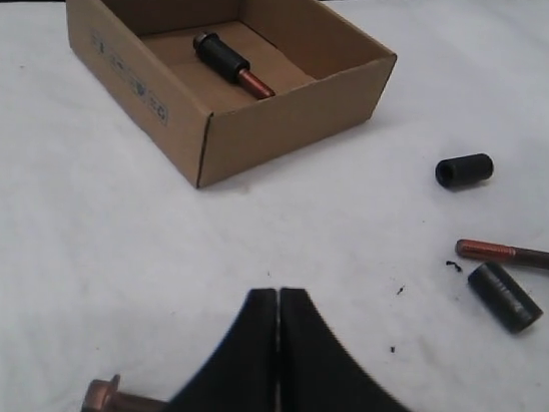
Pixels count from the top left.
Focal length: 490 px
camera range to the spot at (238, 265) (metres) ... 0.235
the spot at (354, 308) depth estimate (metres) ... 0.233
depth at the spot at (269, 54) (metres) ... 0.375
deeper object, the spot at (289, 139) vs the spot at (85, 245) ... spot at (289, 139)
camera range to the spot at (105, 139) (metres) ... 0.273
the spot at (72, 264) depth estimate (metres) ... 0.215
